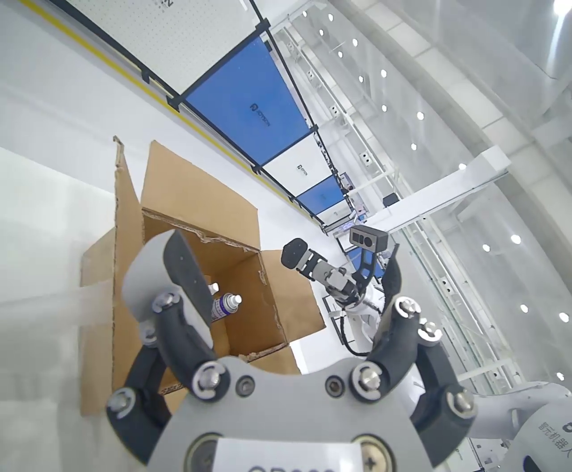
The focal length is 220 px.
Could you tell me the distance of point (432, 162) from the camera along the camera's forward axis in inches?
221.14

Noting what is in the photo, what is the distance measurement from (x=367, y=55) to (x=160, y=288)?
24.856 feet

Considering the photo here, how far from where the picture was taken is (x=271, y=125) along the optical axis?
2675 millimetres

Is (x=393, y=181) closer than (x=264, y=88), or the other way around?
(x=264, y=88)

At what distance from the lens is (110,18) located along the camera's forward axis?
131.9cm

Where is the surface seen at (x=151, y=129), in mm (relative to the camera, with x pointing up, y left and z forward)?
(813, 1061, 1575)

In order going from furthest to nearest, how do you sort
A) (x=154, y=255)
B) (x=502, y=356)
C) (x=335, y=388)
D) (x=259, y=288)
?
(x=502, y=356) → (x=259, y=288) → (x=154, y=255) → (x=335, y=388)

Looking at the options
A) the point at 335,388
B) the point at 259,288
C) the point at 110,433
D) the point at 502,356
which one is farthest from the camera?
the point at 502,356

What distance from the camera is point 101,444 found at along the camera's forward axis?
0.248 meters

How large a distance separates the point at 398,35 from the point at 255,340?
6.764 meters

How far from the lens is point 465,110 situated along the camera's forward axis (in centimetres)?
416.7

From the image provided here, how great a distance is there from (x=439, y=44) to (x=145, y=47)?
18.728 feet

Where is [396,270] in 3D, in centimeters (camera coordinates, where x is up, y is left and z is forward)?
(-1.7, -5.1, 10.2)

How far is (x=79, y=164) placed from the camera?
98.2cm

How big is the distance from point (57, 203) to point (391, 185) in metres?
6.886

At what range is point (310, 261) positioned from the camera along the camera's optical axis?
394mm

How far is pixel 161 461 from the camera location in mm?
44

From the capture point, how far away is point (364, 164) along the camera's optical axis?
6.403 metres

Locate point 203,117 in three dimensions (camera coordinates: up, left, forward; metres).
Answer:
(1.280, 0.936, 2.245)

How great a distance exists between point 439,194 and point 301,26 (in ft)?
20.100

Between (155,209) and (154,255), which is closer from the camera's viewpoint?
(154,255)

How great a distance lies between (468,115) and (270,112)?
4.393 m

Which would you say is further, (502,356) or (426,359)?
(502,356)
